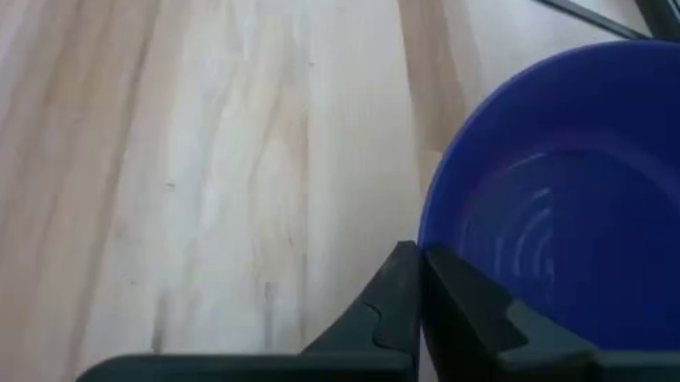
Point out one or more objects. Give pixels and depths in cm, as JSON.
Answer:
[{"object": "blue mini bowl", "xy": [627, 204], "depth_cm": 13.6}]

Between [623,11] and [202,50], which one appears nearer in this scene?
[202,50]

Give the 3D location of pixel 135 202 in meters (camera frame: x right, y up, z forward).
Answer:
(-0.054, -0.003, 0.124)

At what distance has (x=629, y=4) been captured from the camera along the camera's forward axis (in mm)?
323

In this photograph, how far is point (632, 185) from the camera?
5.36 inches

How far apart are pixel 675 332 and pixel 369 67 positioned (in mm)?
140

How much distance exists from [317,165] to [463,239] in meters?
0.053

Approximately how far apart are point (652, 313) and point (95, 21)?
0.194m

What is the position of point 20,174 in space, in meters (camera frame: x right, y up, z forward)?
(-0.079, 0.004, 0.117)

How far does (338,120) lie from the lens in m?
0.163

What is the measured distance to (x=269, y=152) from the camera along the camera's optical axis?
0.146m

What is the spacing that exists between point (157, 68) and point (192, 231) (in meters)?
0.055

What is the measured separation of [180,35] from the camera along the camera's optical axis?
154 mm

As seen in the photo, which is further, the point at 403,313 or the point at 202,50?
the point at 202,50

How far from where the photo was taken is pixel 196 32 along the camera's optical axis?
15.7 centimetres

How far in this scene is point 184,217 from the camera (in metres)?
0.127

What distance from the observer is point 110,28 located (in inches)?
5.71

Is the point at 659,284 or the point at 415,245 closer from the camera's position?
the point at 415,245
